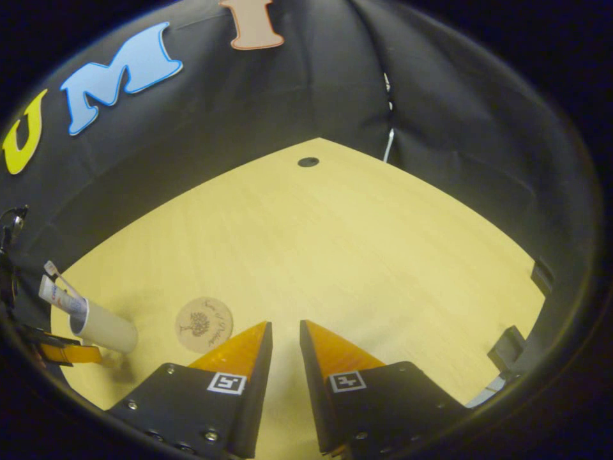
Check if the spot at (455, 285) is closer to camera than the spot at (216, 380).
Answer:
no
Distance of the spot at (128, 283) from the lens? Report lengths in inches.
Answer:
12.6
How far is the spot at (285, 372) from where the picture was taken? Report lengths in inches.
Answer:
7.6
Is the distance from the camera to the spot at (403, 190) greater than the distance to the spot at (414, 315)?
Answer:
yes
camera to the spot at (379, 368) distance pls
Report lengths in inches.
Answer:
2.7
